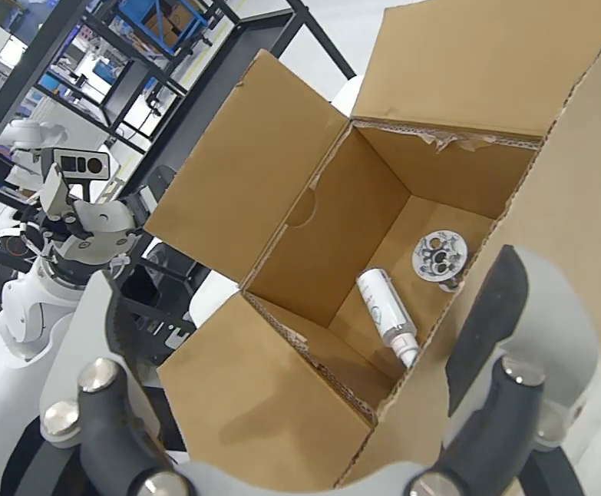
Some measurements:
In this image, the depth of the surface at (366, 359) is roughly forty-four centimetres.
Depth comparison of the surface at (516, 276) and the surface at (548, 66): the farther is the surface at (548, 66).
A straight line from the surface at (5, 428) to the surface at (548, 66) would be sixty-nine centimetres long.
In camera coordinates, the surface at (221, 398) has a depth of thirty-three centimetres.
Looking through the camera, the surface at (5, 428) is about forty-seven centimetres away.
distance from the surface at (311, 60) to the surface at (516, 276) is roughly two hundred thirty-four centimetres
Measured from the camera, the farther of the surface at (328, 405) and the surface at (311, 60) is the surface at (311, 60).
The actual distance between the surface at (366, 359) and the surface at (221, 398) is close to nineteen centimetres.
